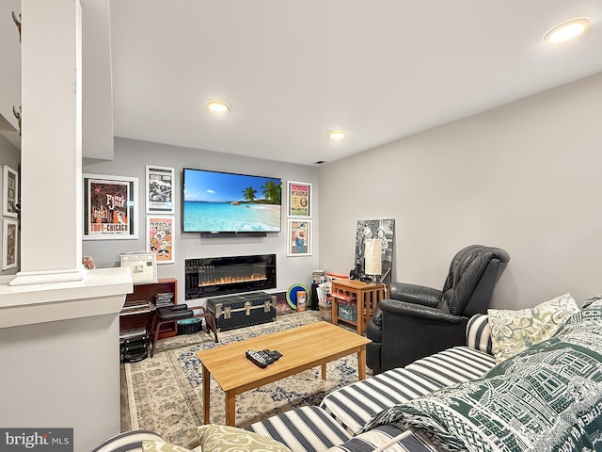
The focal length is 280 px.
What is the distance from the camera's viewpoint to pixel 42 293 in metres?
0.78

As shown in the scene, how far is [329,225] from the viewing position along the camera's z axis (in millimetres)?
4656

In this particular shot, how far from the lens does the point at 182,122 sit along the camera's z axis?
2852 mm

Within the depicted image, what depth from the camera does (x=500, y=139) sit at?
8.40ft

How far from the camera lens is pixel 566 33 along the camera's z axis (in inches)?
63.2

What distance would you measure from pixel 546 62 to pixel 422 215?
168cm

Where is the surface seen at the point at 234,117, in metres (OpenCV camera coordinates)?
(-0.64, -1.05, 2.72)

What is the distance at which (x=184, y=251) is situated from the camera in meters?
3.69

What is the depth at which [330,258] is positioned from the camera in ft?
15.2

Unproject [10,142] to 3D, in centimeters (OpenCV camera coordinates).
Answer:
(-246, -70, 238)

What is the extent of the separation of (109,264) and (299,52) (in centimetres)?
306

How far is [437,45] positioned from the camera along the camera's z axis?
5.56ft

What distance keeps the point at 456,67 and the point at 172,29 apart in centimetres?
181

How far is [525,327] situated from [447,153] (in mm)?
1868

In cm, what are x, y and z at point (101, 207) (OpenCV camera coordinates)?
(-226, -21, 317)

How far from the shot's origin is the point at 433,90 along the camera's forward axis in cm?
225

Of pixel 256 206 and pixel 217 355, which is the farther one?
pixel 256 206

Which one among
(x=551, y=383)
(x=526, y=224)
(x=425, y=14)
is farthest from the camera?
(x=526, y=224)

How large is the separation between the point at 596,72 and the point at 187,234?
4181 millimetres

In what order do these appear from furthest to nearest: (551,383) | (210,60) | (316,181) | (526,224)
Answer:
1. (316,181)
2. (526,224)
3. (210,60)
4. (551,383)

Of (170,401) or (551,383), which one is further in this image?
(170,401)

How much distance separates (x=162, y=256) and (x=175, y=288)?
44cm

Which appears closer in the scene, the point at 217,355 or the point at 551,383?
the point at 551,383
